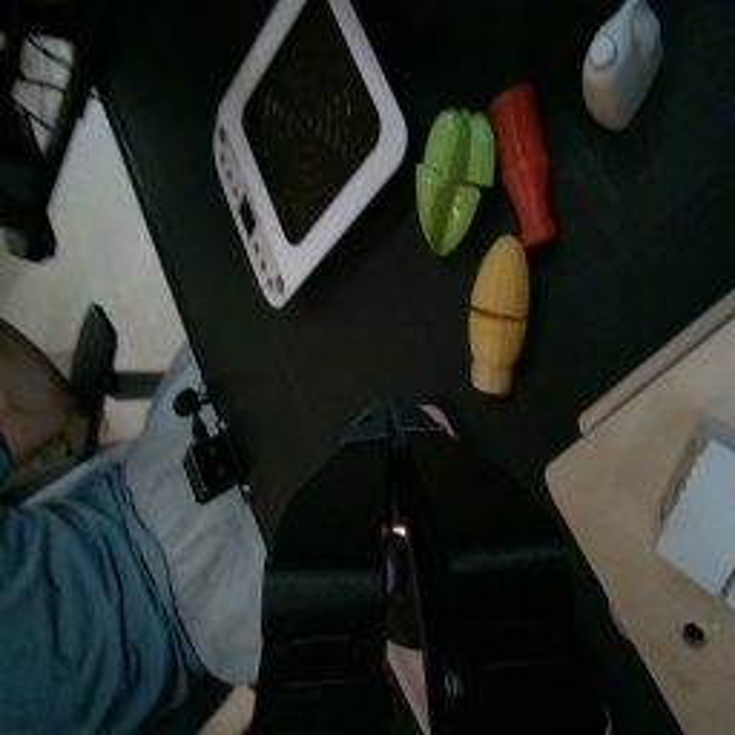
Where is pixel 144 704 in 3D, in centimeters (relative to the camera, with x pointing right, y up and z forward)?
(-36.5, -41.1, 72.1)

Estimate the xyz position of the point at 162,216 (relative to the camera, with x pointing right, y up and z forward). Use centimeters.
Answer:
(-25.2, 13.4, 54.1)

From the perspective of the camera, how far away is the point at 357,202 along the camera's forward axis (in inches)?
13.64

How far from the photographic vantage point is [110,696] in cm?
67.7

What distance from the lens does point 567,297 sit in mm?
300

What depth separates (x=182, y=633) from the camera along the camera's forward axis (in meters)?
0.771

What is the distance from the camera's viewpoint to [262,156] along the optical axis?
0.400m

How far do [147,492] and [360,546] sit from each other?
2.475ft

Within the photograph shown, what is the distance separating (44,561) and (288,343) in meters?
0.513

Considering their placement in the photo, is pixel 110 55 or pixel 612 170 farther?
pixel 110 55

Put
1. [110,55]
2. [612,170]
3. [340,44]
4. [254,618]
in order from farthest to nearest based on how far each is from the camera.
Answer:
[254,618], [110,55], [340,44], [612,170]

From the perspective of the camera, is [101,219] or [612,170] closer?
[612,170]

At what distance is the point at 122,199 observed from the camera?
176.9 cm

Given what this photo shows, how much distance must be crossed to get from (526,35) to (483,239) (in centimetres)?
10.4

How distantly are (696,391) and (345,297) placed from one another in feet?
0.899

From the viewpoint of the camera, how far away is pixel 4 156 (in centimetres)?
62.0

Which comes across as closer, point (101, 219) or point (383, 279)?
point (383, 279)

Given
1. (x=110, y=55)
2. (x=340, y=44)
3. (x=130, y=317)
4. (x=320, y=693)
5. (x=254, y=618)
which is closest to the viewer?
(x=320, y=693)

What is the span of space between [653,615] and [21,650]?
2.520 feet

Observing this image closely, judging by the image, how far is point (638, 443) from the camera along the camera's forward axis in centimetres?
18.9

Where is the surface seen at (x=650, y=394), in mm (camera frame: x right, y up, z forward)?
(116, -9, 186)

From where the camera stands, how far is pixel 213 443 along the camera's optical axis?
481mm

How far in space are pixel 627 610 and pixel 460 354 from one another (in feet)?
0.579
